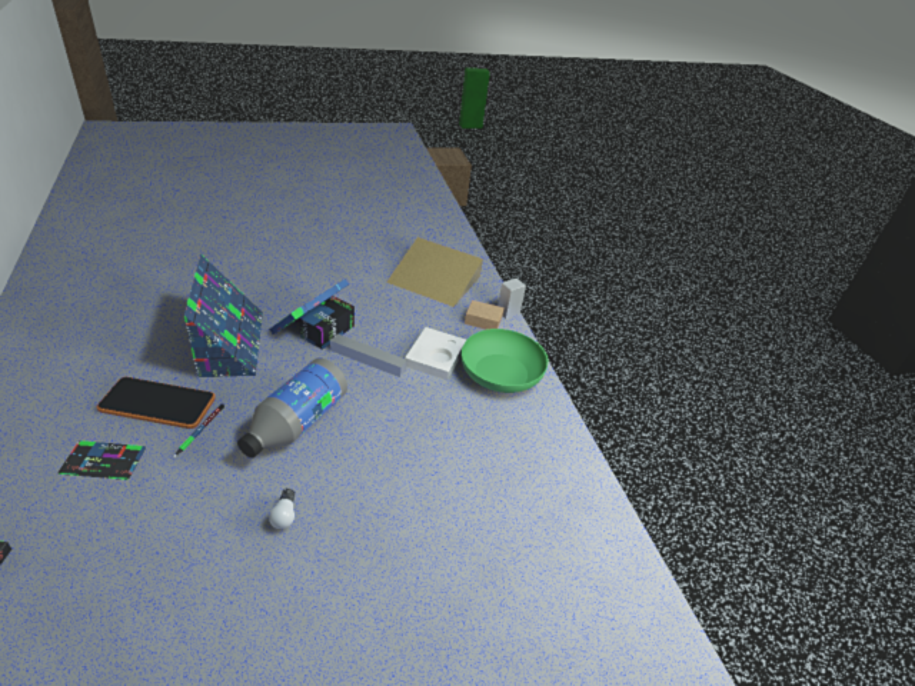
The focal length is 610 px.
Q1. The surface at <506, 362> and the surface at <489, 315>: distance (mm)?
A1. about 101 mm

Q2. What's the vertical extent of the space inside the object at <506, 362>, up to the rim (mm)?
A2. about 33 mm

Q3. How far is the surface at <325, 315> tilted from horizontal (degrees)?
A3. about 1 deg

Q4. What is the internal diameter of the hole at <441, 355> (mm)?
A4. about 36 mm

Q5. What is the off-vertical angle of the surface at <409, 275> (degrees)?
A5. about 71 deg

